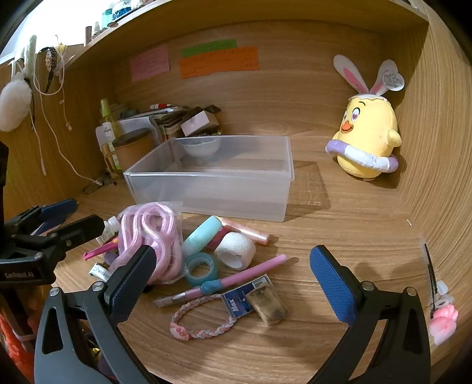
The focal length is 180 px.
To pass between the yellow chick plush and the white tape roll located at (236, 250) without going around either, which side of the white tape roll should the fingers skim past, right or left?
right
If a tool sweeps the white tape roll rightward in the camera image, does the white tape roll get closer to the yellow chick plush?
yes
